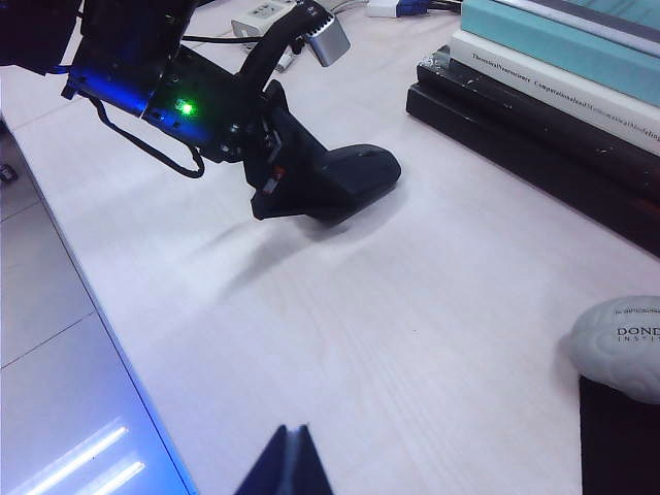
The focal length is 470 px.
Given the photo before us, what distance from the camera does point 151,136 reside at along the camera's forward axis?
50.0cm

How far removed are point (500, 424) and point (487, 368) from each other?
0.03 meters

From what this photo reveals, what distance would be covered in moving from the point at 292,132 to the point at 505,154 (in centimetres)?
19.3

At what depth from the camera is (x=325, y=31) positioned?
0.30 m

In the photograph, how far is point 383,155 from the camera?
1.318ft

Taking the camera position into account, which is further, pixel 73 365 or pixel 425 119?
pixel 73 365

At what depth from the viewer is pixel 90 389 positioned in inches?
45.82

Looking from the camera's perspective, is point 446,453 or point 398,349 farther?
point 398,349

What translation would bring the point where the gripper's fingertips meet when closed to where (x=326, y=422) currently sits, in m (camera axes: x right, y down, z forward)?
(0.003, 0.068, 0.186)

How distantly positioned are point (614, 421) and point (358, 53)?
45.8cm

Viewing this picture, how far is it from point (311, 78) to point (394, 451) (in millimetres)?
411

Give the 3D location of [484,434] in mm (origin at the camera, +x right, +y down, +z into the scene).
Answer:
(84, 106, 266)

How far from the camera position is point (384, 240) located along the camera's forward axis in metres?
0.37

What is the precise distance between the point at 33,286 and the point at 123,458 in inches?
26.18

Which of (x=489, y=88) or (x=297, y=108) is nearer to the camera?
(x=489, y=88)

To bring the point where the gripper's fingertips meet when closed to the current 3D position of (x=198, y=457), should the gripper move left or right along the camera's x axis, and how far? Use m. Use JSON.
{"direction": "left", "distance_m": 0.072}

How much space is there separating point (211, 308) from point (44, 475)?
3.302 feet

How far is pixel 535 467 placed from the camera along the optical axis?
252 millimetres

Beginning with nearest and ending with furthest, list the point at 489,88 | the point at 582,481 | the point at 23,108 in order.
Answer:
the point at 582,481
the point at 489,88
the point at 23,108

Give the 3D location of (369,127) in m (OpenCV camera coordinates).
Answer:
(0.033, -0.117, 0.463)

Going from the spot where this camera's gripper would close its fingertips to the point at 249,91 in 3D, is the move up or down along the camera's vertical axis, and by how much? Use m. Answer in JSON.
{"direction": "up", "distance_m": 0.134}

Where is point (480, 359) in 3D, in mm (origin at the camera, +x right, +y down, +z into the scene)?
(90, 71, 295)

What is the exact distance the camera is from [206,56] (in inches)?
23.57

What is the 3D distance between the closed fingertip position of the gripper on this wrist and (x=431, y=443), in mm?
197

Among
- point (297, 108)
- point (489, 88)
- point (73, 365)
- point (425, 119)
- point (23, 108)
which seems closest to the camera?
point (489, 88)

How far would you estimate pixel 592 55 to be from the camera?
33.5 cm

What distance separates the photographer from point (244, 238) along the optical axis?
1.271ft
